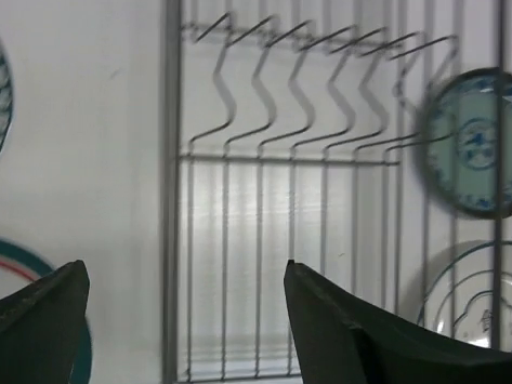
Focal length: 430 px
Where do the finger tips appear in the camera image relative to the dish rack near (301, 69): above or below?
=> The finger tips appear below the dish rack near (301, 69) in the camera image.
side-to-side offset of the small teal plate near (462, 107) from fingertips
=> Close to 27.1 cm right.
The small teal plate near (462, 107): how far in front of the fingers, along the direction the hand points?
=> 27.6 cm ahead.
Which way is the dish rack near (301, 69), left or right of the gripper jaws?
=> Right, as far as I can tell.
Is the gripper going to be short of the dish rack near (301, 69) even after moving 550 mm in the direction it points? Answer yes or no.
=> No.
